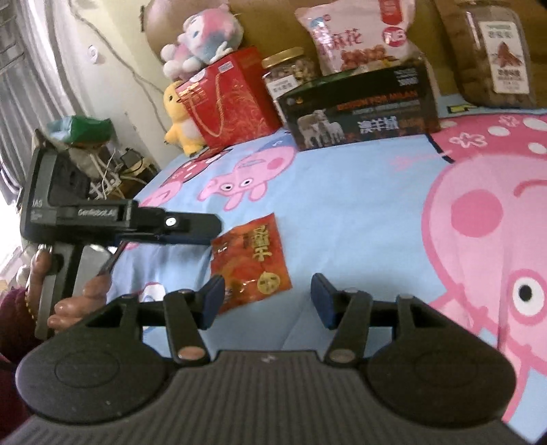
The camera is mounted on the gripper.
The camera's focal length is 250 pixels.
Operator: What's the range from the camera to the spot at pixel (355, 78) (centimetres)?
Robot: About 24.1 cm
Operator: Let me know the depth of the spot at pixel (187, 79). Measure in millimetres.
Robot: About 531 mm
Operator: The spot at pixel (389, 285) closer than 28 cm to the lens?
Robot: Yes
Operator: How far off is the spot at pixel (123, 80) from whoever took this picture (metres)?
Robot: About 0.698 m
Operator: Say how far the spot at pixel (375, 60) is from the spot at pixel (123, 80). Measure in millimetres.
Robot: About 816 mm
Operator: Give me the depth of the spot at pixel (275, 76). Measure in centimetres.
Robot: About 41.7 cm
